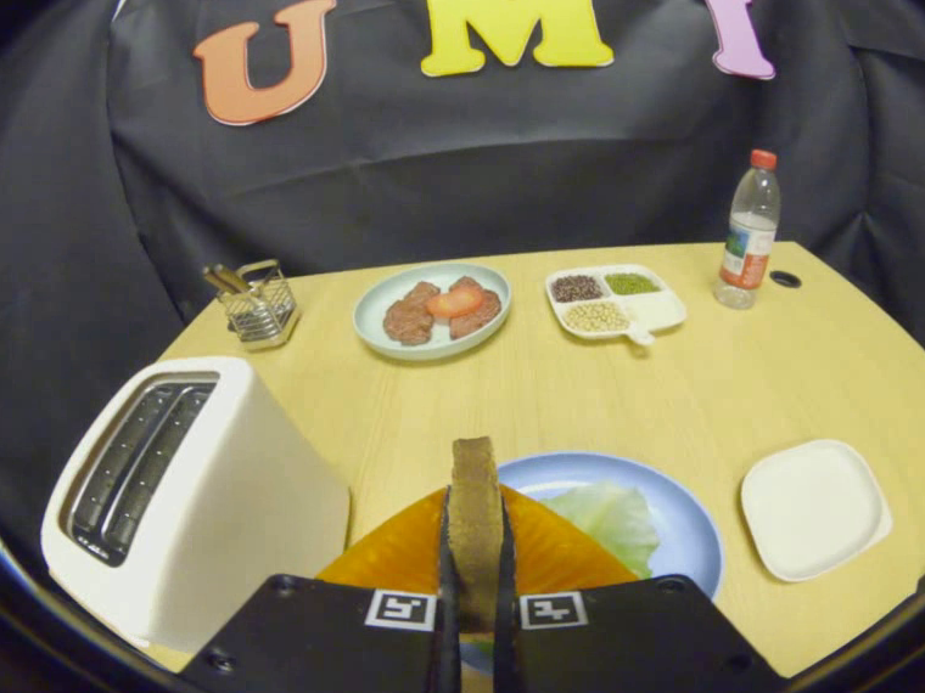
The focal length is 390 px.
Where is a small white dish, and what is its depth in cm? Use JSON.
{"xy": [438, 272], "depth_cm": 56.8}
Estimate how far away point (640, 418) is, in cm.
32.4
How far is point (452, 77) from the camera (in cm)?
57.5
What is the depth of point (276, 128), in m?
0.58
